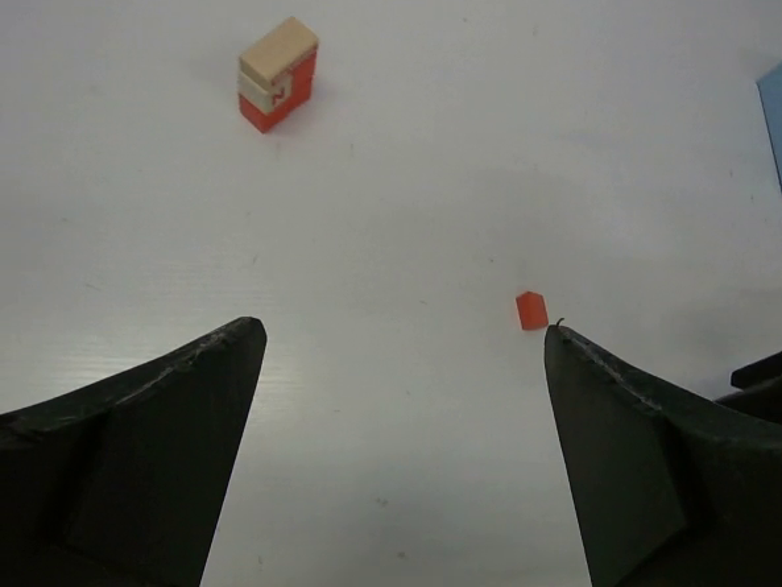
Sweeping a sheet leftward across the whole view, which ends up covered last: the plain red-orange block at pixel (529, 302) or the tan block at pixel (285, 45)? the tan block
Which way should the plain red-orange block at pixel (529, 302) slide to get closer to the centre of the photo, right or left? left
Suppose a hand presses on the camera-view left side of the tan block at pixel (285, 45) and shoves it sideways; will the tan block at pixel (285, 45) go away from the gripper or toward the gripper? toward the gripper
